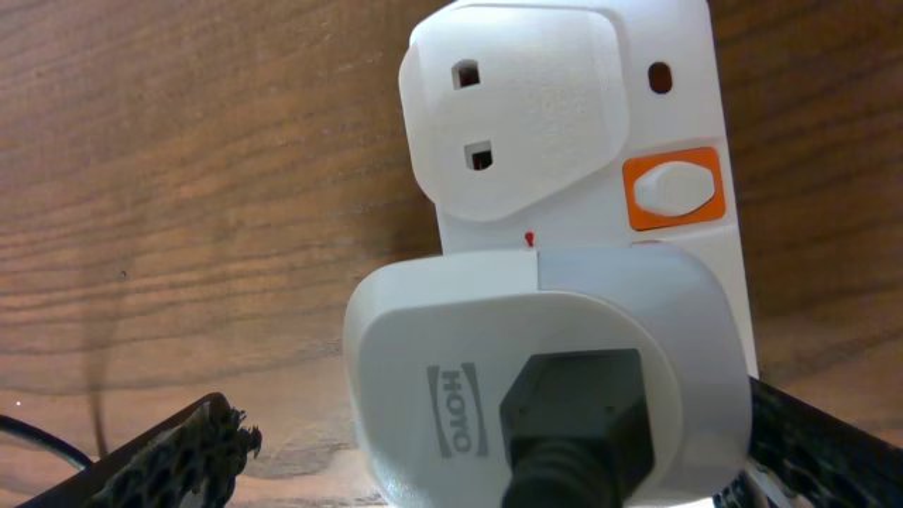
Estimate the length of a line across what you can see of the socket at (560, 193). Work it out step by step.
Physical span ≈ 6.4 cm
Edge pixels: (438, 210), (731, 171)
Apparent span = √((731 − 438)² + (210 − 171)²) = 296 px
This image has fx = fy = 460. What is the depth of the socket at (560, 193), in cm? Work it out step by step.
Depth = focal length × physical span / apparent span = 460 × 6.4 / 296 = 9.9 cm
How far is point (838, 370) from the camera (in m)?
0.112
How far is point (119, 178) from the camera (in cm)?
16.8
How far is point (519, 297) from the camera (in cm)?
7.3
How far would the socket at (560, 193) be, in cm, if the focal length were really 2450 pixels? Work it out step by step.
Depth = focal length × physical span / apparent span = 2450 × 6.4 / 296 = 53.0 cm
